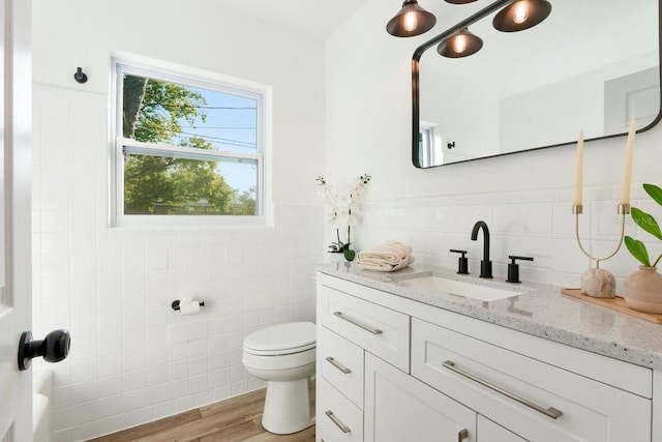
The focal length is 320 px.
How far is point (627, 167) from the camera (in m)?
0.88
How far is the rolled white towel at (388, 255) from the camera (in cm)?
144.3
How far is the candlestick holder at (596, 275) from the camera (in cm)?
94.2
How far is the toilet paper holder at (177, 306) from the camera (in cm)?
192.5
